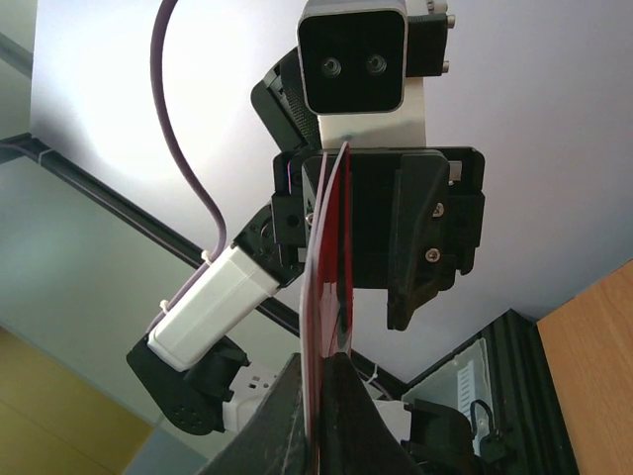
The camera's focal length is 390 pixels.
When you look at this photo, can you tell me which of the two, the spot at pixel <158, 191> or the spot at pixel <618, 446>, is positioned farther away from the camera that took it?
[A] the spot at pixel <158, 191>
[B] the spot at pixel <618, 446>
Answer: [A] the spot at pixel <158, 191>
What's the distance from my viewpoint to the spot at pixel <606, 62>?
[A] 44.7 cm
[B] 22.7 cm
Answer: [A] 44.7 cm
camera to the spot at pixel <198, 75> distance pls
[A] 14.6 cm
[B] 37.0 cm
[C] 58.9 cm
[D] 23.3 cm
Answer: [C] 58.9 cm
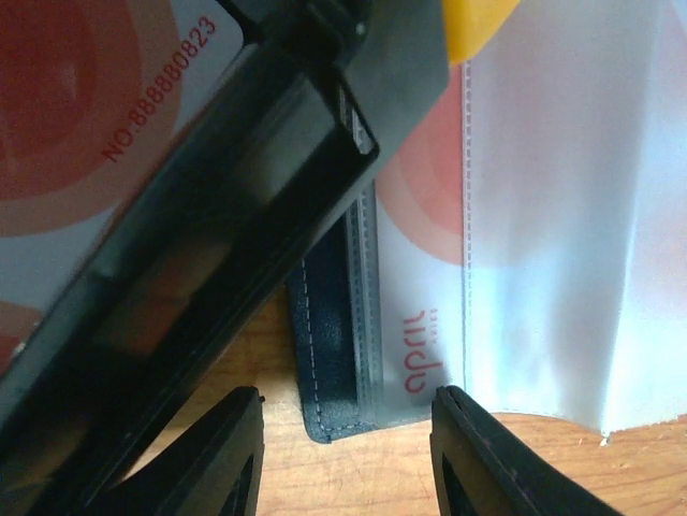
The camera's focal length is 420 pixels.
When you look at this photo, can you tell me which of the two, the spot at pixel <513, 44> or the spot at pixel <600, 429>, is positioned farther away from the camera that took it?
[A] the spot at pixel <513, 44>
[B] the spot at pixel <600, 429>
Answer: [B] the spot at pixel <600, 429>
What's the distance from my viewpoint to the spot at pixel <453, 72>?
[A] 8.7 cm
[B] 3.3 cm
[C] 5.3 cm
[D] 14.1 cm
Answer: [A] 8.7 cm
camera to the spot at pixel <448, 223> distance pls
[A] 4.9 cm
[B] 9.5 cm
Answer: [B] 9.5 cm
